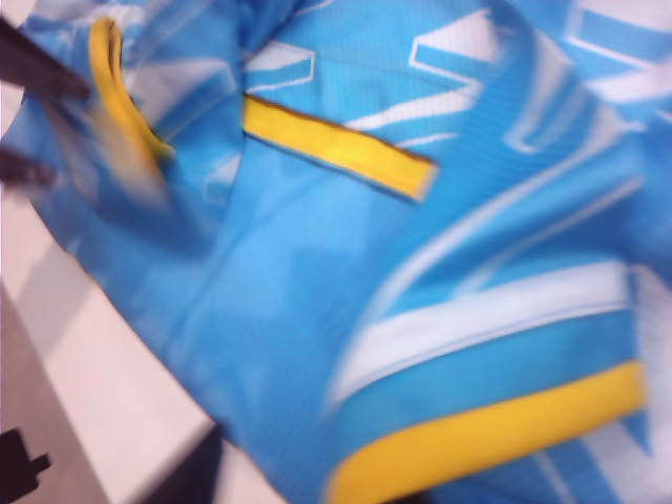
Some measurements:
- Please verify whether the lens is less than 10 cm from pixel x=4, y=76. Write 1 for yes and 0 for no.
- 0
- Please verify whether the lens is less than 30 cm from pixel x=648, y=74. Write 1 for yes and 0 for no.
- 1
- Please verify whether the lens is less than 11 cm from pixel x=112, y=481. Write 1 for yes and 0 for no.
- 0
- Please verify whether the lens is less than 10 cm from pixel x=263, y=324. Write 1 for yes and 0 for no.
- 0
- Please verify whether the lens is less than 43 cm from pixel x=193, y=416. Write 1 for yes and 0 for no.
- 1
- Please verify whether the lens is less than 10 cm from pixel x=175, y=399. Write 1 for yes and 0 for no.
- 0
